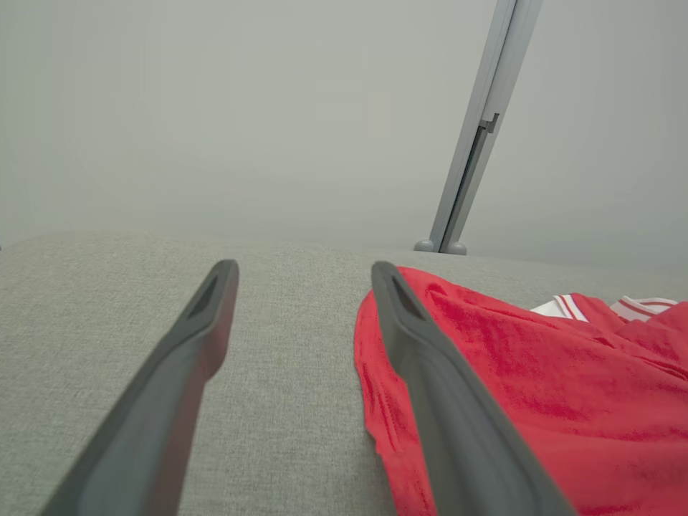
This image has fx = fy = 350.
<question>Report the depth value at the spot at pixel (x=188, y=400). (in centimetres) Just the number.</question>
<answer>6.6</answer>
<question>How far does the camera sit from the spot at pixel (x=158, y=92) (centimetres)? Just the number.</question>
<answer>58.5</answer>
<question>Estimate how far from the lens the spot at pixel (x=227, y=83) is. (in centimetres) Just the number.</question>
<answer>58.5</answer>
<question>Measure the spot at pixel (x=188, y=400) to the spot at pixel (x=519, y=266), straight line. (in centimetres) Just the number.</question>
<answer>44.8</answer>
<question>What distance is the spot at pixel (x=531, y=294) from the camera at (centimetres)? Just the number.</question>
<answer>37.9</answer>
<question>Distance to the spot at pixel (x=11, y=102) exceeds distance to the spot at pixel (x=519, y=266) by how much (centimetres)? Just the number.</question>
<answer>13.6</answer>
